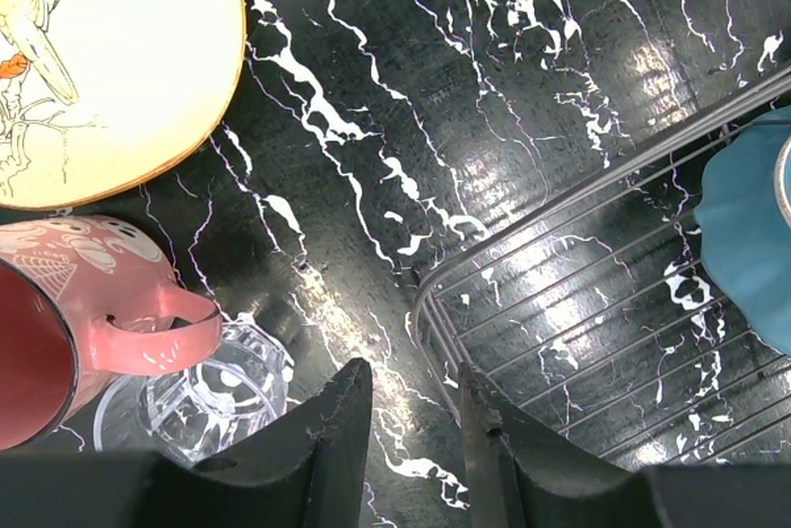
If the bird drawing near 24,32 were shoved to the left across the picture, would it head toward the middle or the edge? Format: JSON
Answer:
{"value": "the edge"}
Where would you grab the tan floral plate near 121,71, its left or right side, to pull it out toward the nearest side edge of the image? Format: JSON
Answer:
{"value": "left"}
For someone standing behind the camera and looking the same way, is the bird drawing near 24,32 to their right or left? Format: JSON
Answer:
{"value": "left"}
